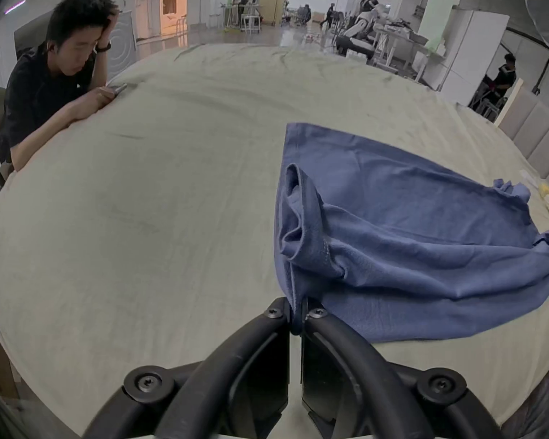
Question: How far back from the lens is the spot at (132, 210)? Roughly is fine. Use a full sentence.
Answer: The distance between the camera and the spot at (132, 210) comes out to 19 centimeters.

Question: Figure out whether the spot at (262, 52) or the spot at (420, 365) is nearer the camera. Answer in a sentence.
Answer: Between the spot at (420, 365) and the spot at (262, 52), the one more in the foreground is the spot at (420, 365).

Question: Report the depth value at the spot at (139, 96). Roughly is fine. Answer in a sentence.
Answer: The image puts the spot at (139, 96) at a depth of 35 centimeters.

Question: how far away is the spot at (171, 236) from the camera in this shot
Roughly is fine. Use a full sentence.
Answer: The distance between the camera and the spot at (171, 236) comes out to 18 centimeters.

